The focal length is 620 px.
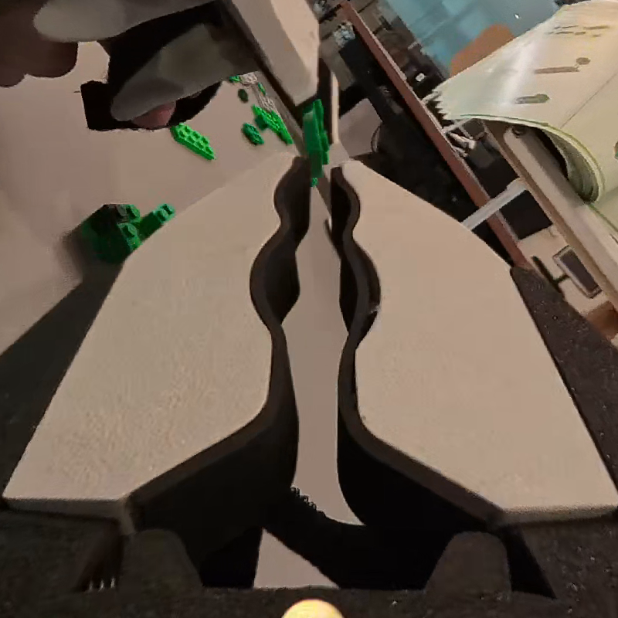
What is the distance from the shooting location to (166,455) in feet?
0.234

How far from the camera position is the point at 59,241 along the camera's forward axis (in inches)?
8.27

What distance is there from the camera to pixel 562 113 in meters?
0.417

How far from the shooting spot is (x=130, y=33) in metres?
0.177

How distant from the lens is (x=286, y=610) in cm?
5.6

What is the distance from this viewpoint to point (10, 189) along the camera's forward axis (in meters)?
0.202

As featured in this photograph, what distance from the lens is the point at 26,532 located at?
0.065 metres

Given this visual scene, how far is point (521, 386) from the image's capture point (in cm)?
7.8

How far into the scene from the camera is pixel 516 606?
0.056 metres
